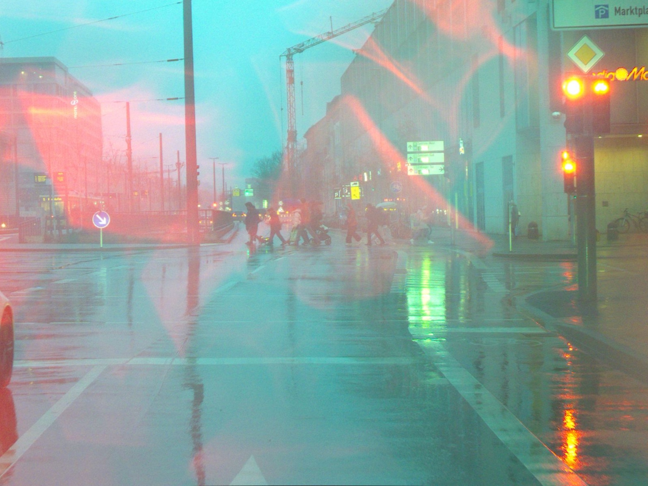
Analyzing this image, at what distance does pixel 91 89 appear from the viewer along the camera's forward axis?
160ft

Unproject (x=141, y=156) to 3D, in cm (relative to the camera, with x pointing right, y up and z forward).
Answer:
(-649, 304, 4930)

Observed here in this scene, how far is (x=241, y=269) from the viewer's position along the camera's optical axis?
1954 inches

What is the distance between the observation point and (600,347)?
14.7m

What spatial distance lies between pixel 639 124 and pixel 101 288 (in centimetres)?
2385

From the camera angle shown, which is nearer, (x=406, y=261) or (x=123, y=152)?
(x=123, y=152)

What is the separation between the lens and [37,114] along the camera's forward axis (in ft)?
159

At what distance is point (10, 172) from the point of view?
48.6 meters

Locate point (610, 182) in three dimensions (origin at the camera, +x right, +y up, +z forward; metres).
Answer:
(12.52, 2.63, 60.75)

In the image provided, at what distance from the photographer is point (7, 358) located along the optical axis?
1133 cm

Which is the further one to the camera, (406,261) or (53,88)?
(406,261)

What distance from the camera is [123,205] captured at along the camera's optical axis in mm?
49328

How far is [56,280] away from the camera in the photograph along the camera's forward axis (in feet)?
161

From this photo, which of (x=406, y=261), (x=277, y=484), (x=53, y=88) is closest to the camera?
(x=277, y=484)

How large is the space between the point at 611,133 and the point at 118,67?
21646 millimetres

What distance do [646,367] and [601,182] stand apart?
49.1 m

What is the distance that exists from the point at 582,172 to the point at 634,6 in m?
29.1

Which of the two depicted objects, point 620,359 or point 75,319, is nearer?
point 620,359

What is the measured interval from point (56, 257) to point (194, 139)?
6.42 meters

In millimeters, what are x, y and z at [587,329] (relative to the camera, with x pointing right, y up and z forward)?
(3075, -1010, 16274)

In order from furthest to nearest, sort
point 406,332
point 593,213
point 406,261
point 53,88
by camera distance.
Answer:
point 406,261 > point 406,332 > point 593,213 > point 53,88

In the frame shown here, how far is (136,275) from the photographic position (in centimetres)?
4943

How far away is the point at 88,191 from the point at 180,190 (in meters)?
3.28
